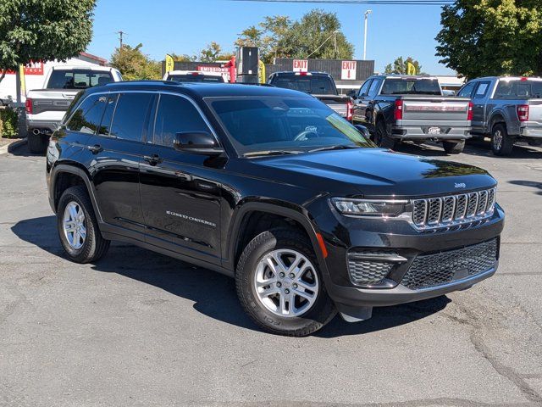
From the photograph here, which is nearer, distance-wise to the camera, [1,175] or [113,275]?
[113,275]

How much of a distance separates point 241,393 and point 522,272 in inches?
148

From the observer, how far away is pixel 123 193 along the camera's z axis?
6227 millimetres

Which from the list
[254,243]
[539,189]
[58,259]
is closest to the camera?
[254,243]

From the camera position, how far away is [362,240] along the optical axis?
14.4ft

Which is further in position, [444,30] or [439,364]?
[444,30]

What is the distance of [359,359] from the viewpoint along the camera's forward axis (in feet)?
14.9

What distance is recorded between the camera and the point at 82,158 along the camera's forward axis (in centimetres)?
675

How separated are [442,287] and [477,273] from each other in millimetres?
466

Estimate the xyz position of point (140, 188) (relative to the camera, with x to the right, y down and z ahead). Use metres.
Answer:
(-1.18, -0.13, 6.00)

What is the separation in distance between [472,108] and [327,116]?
13062mm

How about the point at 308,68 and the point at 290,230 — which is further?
the point at 308,68

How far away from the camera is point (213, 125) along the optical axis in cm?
547

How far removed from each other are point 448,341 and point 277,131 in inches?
86.2

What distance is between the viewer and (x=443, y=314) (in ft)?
17.8

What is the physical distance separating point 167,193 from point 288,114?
4.22ft

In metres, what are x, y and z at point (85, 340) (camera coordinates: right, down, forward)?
(-1.35, 0.99, 4.85)

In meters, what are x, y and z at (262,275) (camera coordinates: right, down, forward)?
(-0.07, 0.53, 4.95)

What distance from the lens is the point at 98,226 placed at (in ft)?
21.8

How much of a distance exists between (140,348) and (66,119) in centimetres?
356

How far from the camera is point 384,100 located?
16.8 meters

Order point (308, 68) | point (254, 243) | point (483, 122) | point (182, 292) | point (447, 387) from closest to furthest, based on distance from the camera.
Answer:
point (447, 387), point (254, 243), point (182, 292), point (483, 122), point (308, 68)

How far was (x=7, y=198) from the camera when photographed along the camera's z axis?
35.7 feet
